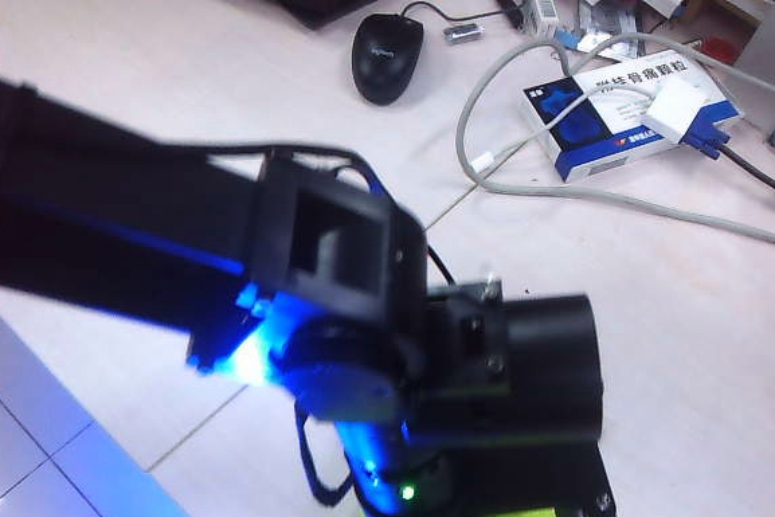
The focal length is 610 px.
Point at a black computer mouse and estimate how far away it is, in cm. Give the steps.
Position in the image: (388, 39)
Endpoints: (353, 48), (415, 68)
Apparent size = √((415 - 353)² + (68 - 48)²) = 65 px
Actual size ≈ 5.8 cm
Depth = focal length × actual size / apparent size = 610 × 5.8 / 65 = 54.4 cm
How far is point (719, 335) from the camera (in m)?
0.496
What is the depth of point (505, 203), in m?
0.535
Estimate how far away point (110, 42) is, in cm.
57.4
